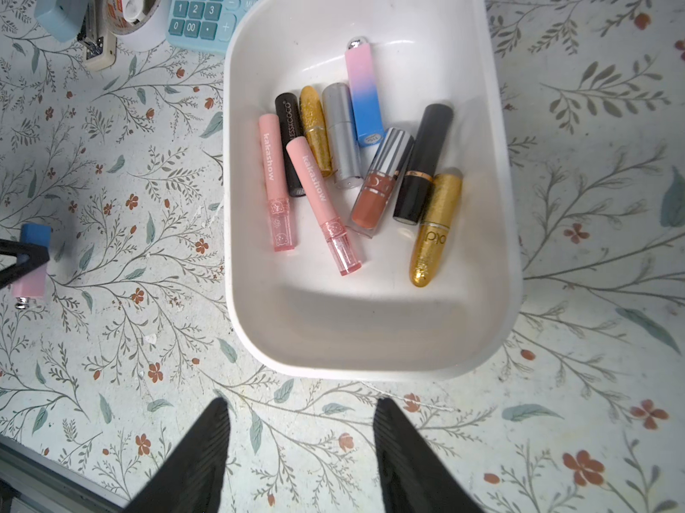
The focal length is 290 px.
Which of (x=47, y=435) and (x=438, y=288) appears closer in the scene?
(x=438, y=288)

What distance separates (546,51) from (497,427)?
9.76 inches

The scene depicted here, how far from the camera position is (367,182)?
0.716 ft

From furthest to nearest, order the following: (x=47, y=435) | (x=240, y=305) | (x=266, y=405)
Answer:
(x=47, y=435)
(x=266, y=405)
(x=240, y=305)

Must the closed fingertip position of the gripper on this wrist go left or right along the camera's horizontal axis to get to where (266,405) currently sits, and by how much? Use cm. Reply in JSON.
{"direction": "left", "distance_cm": 5.4}

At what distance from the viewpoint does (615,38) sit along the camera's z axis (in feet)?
0.72

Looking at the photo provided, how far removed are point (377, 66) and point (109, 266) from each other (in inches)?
12.80

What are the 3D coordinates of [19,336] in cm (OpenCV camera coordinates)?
(-39.1, 9.1, 30.1)

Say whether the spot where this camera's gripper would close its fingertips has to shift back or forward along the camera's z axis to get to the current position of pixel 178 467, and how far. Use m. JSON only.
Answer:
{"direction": "back", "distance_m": 0.033}

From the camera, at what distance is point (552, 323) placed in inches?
8.30

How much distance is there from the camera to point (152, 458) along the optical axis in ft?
0.84

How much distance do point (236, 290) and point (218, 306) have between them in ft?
0.27

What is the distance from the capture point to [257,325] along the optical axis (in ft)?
0.64

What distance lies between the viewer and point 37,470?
280 millimetres

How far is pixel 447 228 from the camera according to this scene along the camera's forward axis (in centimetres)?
20.9

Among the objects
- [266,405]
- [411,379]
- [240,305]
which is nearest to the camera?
[411,379]

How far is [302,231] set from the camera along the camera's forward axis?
245mm

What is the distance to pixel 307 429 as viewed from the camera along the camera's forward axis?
0.23 meters

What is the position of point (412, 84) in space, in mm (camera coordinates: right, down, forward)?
(54, -128, 235)

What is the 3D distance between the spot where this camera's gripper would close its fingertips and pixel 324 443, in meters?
0.16

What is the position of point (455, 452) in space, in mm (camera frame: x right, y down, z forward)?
(76, 126, 213)

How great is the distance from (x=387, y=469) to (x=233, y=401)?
20.0 cm

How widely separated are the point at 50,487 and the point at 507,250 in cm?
47.3

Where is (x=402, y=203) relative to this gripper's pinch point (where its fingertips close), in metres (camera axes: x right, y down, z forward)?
(0.053, -0.084, 0.118)

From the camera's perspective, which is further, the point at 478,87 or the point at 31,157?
the point at 31,157

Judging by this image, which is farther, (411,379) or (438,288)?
(438,288)

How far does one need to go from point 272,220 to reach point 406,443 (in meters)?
0.18
